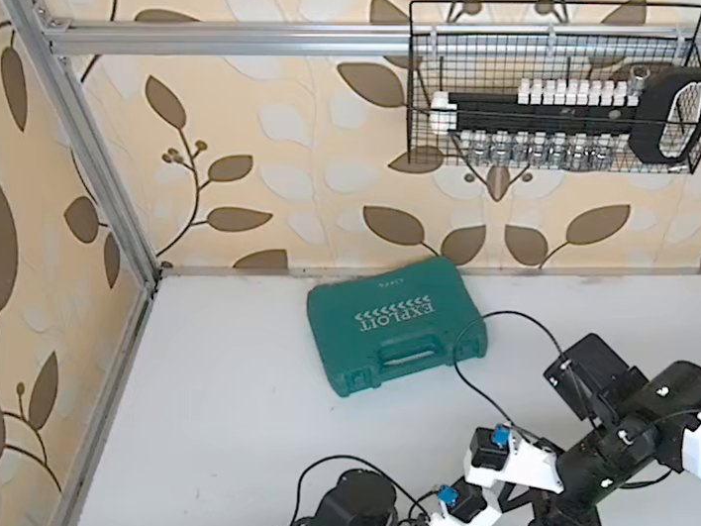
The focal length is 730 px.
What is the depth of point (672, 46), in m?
0.930
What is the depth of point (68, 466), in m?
1.056
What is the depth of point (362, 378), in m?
1.046
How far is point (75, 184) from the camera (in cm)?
108.7
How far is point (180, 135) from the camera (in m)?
1.076
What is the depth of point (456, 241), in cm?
122.3
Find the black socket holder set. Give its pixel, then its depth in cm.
(547, 125), 88.2 cm
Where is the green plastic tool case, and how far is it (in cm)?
(386, 325), 109.6 cm
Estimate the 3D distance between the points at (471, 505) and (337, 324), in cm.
51.6
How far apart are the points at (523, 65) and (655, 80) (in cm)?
20.4
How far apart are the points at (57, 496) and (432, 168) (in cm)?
71.8
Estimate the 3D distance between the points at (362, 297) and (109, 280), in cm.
41.7
